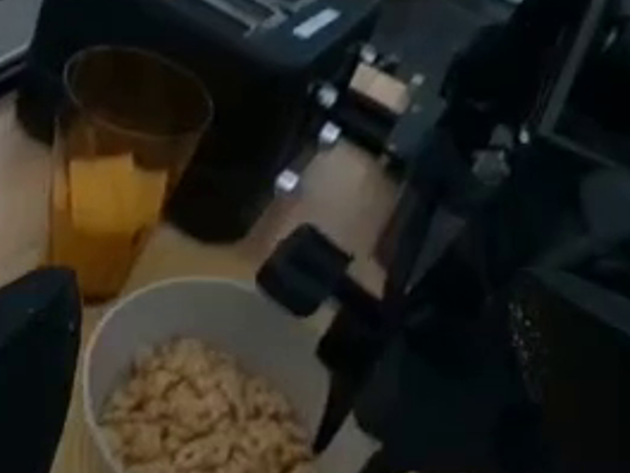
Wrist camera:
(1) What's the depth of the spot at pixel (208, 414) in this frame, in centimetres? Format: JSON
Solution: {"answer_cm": 43.1}
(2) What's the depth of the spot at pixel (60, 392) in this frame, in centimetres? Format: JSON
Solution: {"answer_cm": 9.6}
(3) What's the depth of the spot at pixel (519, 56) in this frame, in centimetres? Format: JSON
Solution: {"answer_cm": 69.7}
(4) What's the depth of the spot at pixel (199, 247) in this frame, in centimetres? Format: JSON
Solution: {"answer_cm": 61.0}
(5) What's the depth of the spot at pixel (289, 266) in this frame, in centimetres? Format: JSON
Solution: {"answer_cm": 37.8}
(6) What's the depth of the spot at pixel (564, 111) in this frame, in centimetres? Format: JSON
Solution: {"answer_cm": 29.4}
